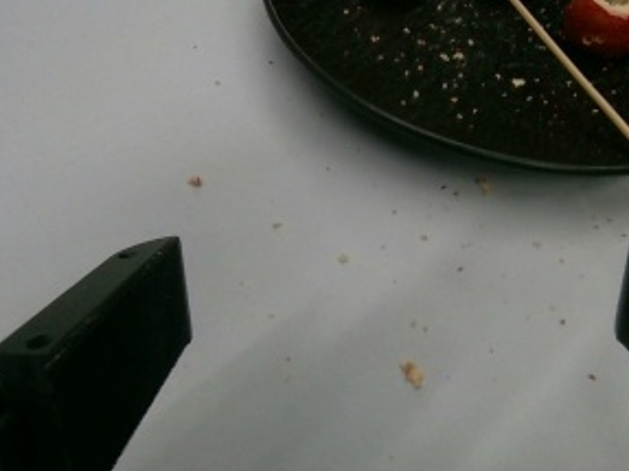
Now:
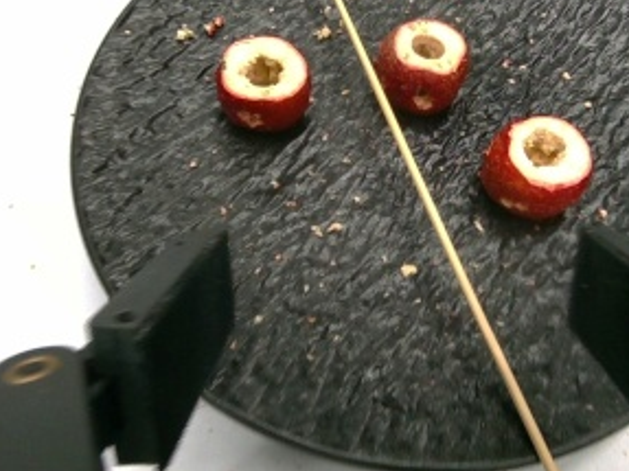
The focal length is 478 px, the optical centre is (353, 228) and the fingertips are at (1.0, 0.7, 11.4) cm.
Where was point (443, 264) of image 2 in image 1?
[544, 80]
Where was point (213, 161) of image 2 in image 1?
[361, 12]
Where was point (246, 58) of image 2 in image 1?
out of view
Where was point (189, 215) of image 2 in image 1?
[349, 39]
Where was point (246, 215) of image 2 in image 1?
[390, 45]
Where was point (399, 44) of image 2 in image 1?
out of view
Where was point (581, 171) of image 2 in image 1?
out of view
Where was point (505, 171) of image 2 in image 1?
[588, 10]
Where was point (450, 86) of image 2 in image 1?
out of view
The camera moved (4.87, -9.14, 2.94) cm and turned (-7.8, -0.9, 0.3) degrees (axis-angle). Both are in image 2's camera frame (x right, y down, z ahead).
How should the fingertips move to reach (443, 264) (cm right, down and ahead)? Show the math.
Match in image 1: (544, 80)
Lens distortion: small
Corrected for the turn = (544, 80) rotated by (7.8, 0.9, -0.3) degrees = (562, 3)
Parallax in y = 3 − 264 = -261 px
Pixels from centre = 3 − 228 = -225 px
Depth = (focal length × move down − pixels from centre × move ahead) / parallax = (478 × (-9.14) − (-225) × 2.94) / (-261) = (-4368.92 − (-661.5)) / (-261) = -3707.42 / (-261) = 14.2 cm
Right of the camera = (x − centre x) × depth / focal length = (443 − 353) × 14.2 / 478 = 2.7 cm
Down from the camera = (y − centre y) × depth / focal length = (264 − 228) × 14.2 / 478 = 1.1 cm
Offset = (right, down, depth) − fingertips = (2.7, 1.1, 14.2) − (1.0, 0.7, 11.4) = (1.7, 0.4, 2.8) cm
Between the fingers? no
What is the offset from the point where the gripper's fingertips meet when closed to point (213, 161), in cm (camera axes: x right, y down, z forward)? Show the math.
Match in image 1: (361, 12)
Lens distortion: small
Corrected for the turn = (361, 12) rotated by (7.8, 0.9, -0.3) degrees = (368, -72)
Parallax in y = -72 − 161 = -233 px
Pixels from centre = -72 − 228 = -300 px
Depth = (focal length × move down − pixels from centre × move ahead) / parallax = (478 × (-9.14) − (-300) × 2.94) / (-233) = (-4368.92 − (-882)) / (-233) = -3486.92 / (-233) = 15.0 cm
Right of the camera = (x − centre x) × depth / focal length = (213 − 353) × 15.0 / 478 = -4.4 cm
Down from the camera = (y − centre y) × depth / focal length = (161 − 228) × 15.0 / 478 = -2.1 cm
Offset = (right, down, depth) − fingertips = (-4.4, -2.1, 15.0) − (1.0, 0.7, 11.4) = (-5.4, -2.8, 3.6) cm
Between the fingers? no
